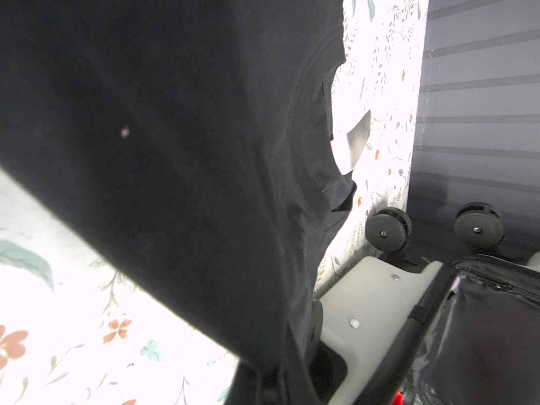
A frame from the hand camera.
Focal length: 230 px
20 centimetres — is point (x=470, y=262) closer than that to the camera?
no
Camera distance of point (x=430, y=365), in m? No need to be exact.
0.44 metres
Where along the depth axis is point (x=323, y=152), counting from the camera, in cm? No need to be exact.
23 centimetres
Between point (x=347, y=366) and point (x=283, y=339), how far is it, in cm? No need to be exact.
17 centimetres
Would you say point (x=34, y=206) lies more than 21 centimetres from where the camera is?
no
